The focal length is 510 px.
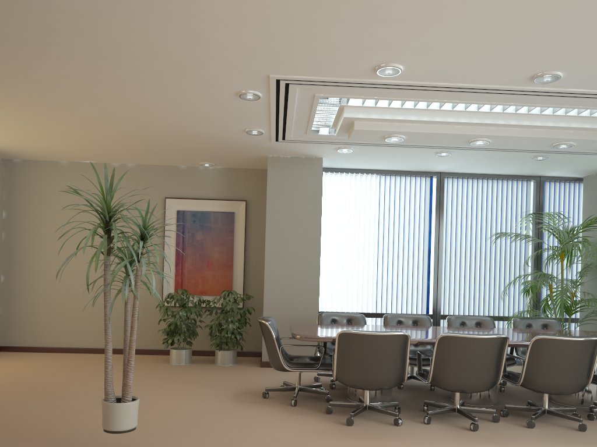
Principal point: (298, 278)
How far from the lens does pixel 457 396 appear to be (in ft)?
15.8

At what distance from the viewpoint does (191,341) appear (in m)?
8.24

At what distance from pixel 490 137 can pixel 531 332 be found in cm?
227

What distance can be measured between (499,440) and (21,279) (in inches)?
287

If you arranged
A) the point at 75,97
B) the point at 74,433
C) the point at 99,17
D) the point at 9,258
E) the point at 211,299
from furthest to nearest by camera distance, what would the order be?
the point at 9,258, the point at 211,299, the point at 75,97, the point at 74,433, the point at 99,17

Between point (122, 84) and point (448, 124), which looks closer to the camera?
point (122, 84)

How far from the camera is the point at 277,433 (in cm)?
427

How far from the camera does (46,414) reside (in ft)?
15.2

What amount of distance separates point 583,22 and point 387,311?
17.4 feet

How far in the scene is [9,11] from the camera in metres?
3.48

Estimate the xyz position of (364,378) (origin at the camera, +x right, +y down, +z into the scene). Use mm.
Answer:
(583, 888, 4533)

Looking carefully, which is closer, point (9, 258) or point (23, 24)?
point (23, 24)

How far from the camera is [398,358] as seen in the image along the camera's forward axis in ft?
14.8

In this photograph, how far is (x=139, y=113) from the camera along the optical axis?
5.59 meters

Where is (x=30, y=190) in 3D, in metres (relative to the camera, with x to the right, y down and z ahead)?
(-4.24, -1.39, 8.12)

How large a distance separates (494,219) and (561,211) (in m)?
0.97

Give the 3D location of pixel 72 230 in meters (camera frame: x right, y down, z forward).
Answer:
(-3.59, -0.75, 8.15)

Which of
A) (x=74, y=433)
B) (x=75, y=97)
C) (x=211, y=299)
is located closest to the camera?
(x=74, y=433)

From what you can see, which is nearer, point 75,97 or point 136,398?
point 136,398

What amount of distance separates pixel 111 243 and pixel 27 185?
5.59 meters

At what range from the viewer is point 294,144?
21.9 feet

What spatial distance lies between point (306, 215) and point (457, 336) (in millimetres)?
3524

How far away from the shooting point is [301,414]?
4.87m
